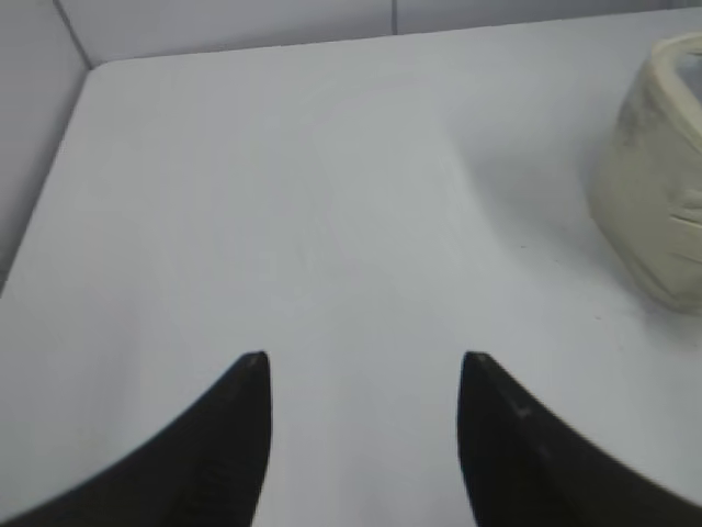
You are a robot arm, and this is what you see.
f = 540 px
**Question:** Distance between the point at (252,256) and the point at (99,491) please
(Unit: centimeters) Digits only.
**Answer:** 40.1

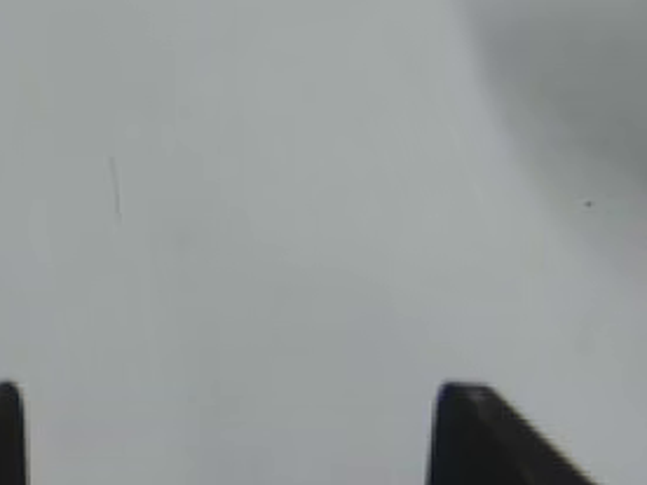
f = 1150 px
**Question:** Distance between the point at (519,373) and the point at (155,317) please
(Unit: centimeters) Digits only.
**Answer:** 13.2

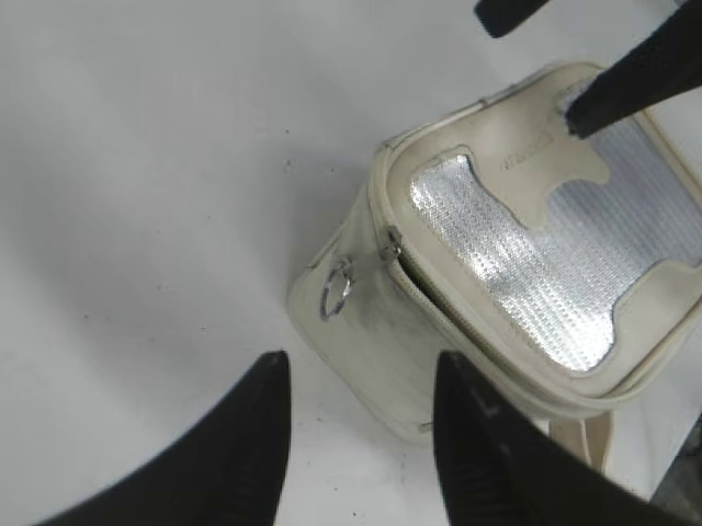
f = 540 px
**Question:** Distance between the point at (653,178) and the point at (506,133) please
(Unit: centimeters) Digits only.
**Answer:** 8.6

